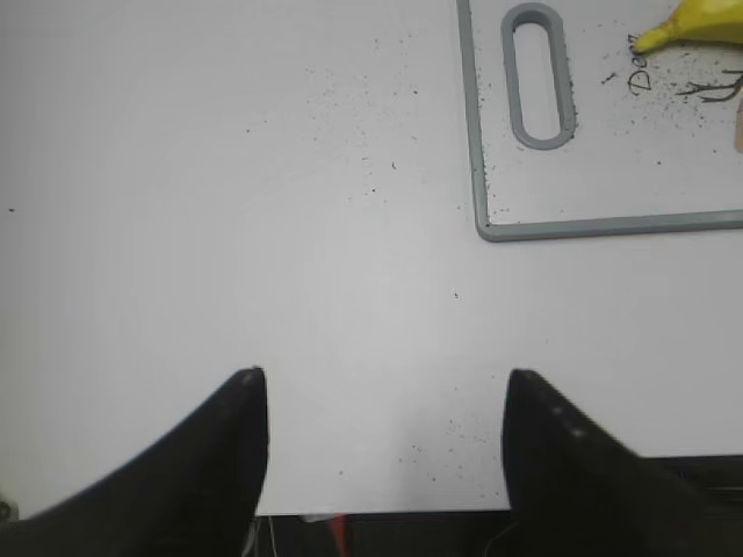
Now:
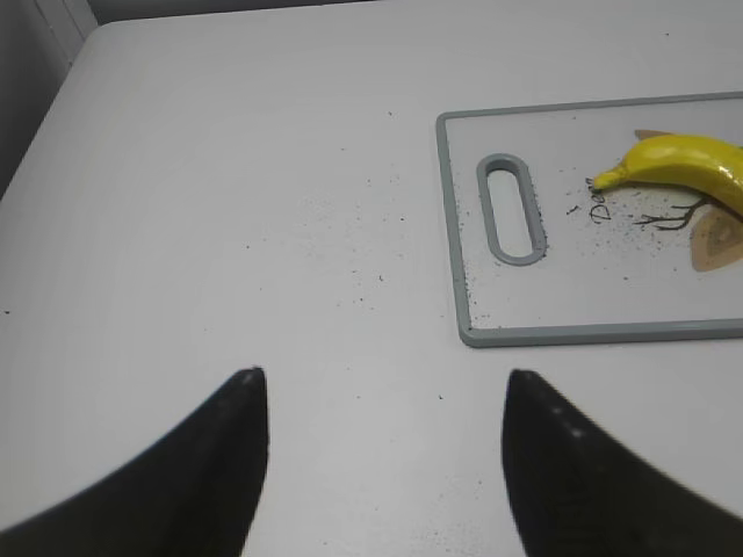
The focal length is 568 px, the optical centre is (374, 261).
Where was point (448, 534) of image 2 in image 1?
[462, 426]
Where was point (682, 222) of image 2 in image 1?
[731, 91]
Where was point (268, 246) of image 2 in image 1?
[270, 129]
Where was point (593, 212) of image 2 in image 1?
[632, 81]
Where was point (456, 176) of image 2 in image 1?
[478, 36]
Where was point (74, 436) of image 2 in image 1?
[103, 338]
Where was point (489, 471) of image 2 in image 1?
[502, 369]
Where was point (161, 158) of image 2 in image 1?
[140, 17]
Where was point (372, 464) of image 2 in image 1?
[389, 363]
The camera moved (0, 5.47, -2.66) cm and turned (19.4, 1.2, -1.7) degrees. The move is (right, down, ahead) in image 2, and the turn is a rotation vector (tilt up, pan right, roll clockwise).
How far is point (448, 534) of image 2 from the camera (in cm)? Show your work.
Same point in image 1: (462, 426)
Lens distortion: small
Corrected for the turn = (462, 426) rotated by (-19.4, -1.2, 1.7) degrees = (456, 670)
Shift in y = 670 - 534 = 136 px
Pixels from centre = 670 - 261 = 409 px
Depth = (focal length · move down - pixels from centre · move ahead) / shift = (568 · 5.47 - 409 · (-2.66)) / 136 = (3106.96 - (-1087.94)) / 136 = 4194.9 / 136 = 30.8 cm
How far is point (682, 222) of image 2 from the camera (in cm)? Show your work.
Same point in image 1: (731, 91)
Lens distortion: small
Corrected for the turn = (731, 91) rotated by (-19.4, -1.2, 1.7) degrees = (703, 299)
Shift in y = 299 - 222 = 77 px
Pixels from centre = 299 - 261 = 38 px
Depth = (focal length · move down - pixels from centre · move ahead) / shift = (568 · 5.47 - 38 · (-2.66)) / 77 = (3106.96 - (-101.08)) / 77 = 3208.04 / 77 = 41.7 cm
